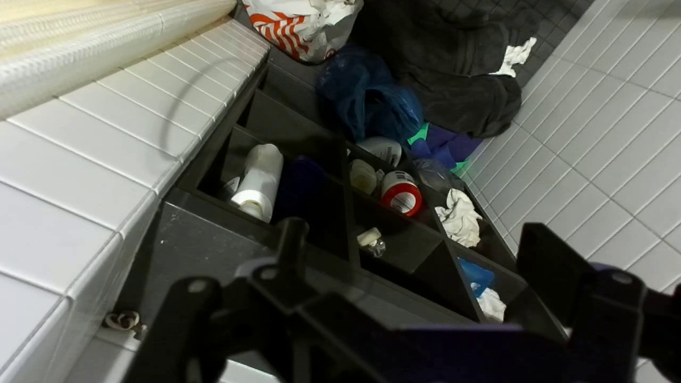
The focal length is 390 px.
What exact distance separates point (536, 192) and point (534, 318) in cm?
36.4

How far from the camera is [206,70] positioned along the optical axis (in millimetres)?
782

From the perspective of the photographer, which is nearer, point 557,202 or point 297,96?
point 557,202

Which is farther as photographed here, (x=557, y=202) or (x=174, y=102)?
(x=557, y=202)

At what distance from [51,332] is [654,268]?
88.0 centimetres

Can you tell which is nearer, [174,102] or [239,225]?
[239,225]

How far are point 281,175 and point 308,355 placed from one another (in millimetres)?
672

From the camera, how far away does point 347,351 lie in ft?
0.258

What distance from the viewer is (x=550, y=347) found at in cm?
8.9

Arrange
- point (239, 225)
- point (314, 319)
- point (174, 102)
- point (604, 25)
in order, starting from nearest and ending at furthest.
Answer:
point (314, 319), point (239, 225), point (174, 102), point (604, 25)

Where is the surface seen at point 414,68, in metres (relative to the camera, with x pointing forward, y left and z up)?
(1.233, -0.233, 0.390)

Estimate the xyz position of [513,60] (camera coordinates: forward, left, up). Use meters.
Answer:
(1.230, -0.542, 0.413)

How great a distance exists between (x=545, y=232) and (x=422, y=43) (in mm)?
1169

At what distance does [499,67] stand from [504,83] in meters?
0.054

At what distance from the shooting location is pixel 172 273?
49.5 cm

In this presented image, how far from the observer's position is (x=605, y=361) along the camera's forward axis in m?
0.074

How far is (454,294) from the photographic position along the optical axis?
2.369 ft

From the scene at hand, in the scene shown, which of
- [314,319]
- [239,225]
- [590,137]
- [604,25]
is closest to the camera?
[314,319]

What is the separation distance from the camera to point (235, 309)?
0.108 metres

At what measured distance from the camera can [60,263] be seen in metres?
0.284

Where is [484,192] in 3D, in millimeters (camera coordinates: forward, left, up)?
(1270, -467, -4)

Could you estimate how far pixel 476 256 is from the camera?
2.848 feet

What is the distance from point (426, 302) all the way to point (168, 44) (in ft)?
2.229
